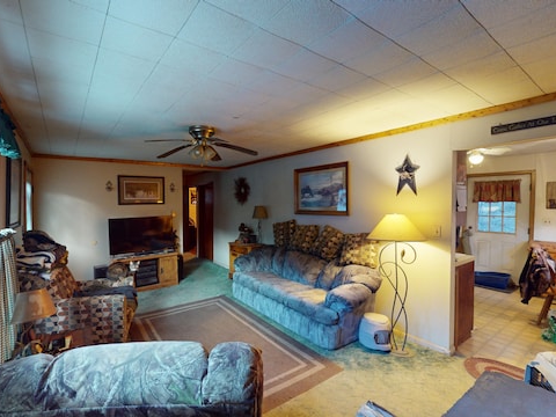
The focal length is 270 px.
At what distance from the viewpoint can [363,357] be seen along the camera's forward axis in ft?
9.32

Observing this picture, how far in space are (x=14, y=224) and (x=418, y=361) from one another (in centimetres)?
441

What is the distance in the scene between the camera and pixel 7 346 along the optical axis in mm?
1728

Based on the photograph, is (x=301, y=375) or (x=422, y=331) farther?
(x=422, y=331)

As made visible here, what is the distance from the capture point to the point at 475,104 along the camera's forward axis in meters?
2.56

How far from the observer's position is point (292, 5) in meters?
1.19

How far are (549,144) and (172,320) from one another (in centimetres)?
603

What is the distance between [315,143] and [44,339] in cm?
373

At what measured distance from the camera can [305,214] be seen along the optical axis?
4.54 metres

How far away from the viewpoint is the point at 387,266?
138 inches

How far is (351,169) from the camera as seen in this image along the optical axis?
12.6 ft

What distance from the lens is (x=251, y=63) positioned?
65.1 inches

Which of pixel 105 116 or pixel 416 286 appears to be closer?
pixel 105 116

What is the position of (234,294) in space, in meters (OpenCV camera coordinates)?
(-0.73, 1.39, 4.38)

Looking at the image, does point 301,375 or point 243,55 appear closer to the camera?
point 243,55

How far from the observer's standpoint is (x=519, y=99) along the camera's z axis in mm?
2438

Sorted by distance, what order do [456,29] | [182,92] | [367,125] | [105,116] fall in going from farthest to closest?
[367,125] → [105,116] → [182,92] → [456,29]

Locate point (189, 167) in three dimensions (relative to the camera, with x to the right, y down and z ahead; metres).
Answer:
(-1.96, -0.89, 5.82)

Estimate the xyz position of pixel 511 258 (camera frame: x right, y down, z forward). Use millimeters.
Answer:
(4234, 926, 5478)

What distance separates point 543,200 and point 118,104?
665 centimetres

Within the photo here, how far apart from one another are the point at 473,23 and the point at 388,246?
2512mm

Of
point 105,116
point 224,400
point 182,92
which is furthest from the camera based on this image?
point 105,116

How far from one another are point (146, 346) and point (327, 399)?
5.86 ft
